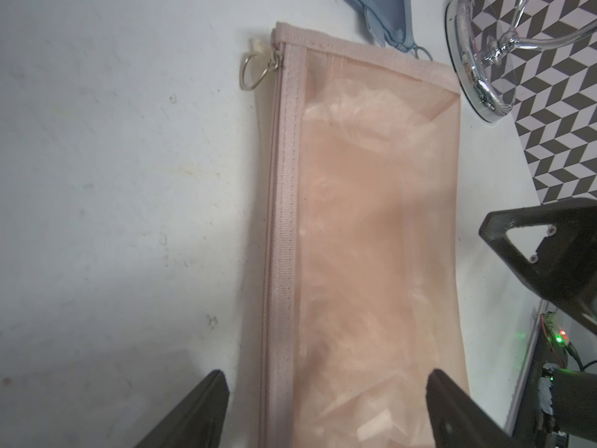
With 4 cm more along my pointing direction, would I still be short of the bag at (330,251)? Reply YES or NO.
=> YES
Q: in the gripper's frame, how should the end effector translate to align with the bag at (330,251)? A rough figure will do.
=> right 1 cm, then up 2 cm
